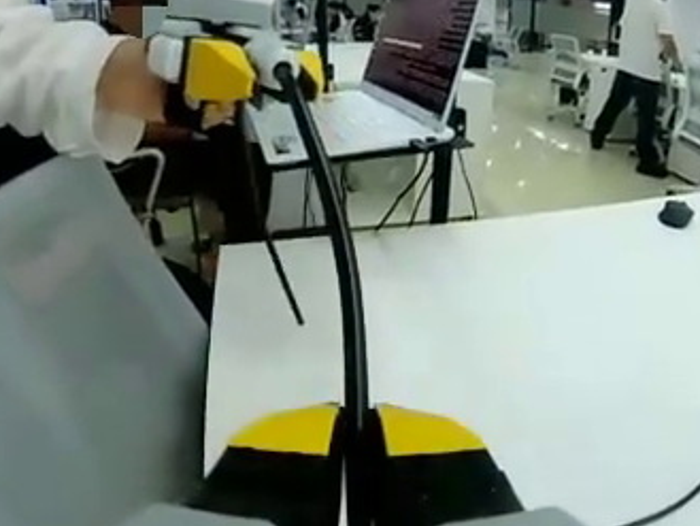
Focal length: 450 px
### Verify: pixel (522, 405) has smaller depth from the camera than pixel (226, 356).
yep

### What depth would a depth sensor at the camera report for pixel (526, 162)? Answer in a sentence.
Pixel (526, 162) is at a depth of 308 cm.

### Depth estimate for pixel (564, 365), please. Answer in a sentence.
The camera is separated from pixel (564, 365) by 42 cm.

